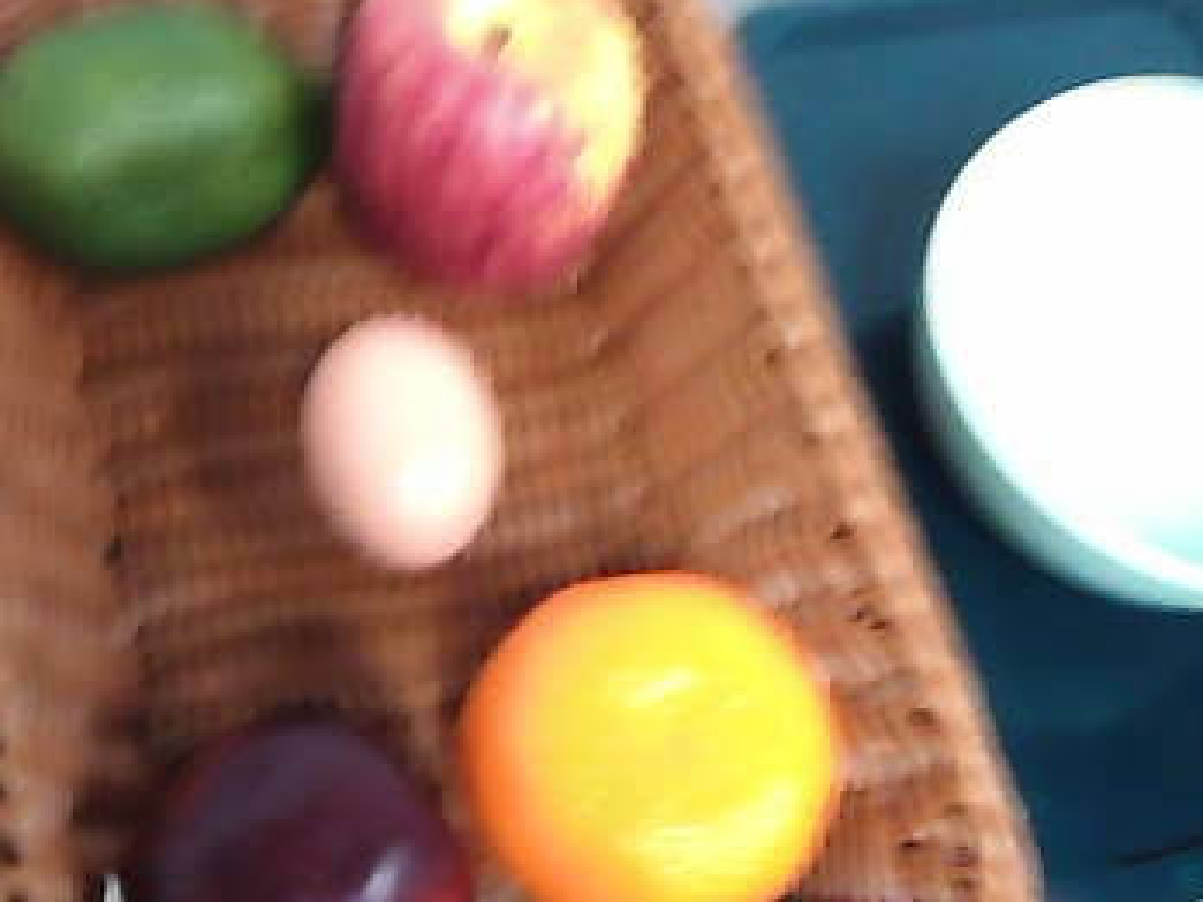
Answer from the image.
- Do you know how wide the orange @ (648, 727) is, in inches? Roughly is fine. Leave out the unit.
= 3
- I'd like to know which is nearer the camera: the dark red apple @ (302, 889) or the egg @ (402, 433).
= dark red apple
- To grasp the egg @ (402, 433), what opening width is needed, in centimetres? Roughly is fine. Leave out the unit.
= 4
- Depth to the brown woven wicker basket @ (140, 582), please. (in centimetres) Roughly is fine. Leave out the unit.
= 36
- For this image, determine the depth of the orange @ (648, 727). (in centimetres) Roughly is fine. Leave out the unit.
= 30
